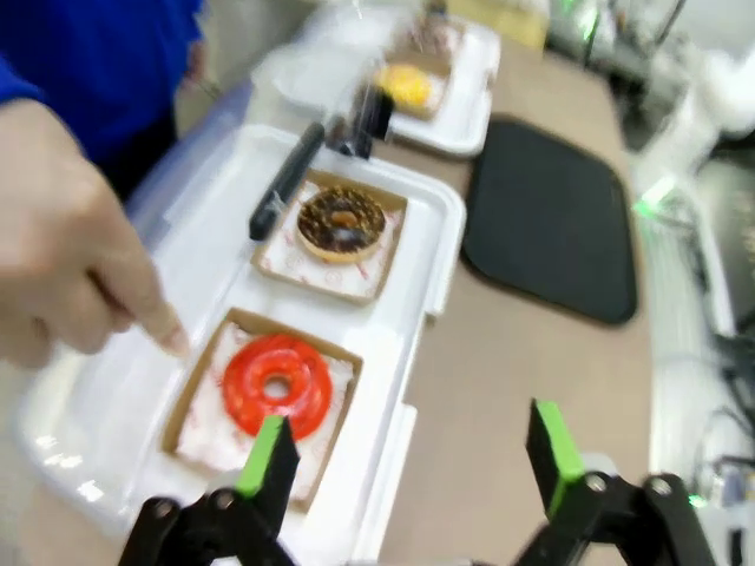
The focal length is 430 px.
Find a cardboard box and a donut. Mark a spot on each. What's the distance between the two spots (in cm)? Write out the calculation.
Cardboard box: at (253, 323), depth ≈ 36.4 cm
Donut: at (281, 359), depth ≈ 34.0 cm
Gap in the image plane ≈ 4.1 cm
Depth gap = 36.4 - 34.0 = 2.4 cm
Distance = sqrt(gap in the image plane^2 + depth gap^2) = sqrt(4.1^2 + 2.4^2) = 4.8 cm
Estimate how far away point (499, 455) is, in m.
0.38
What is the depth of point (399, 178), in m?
0.50
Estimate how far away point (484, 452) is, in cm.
37.4
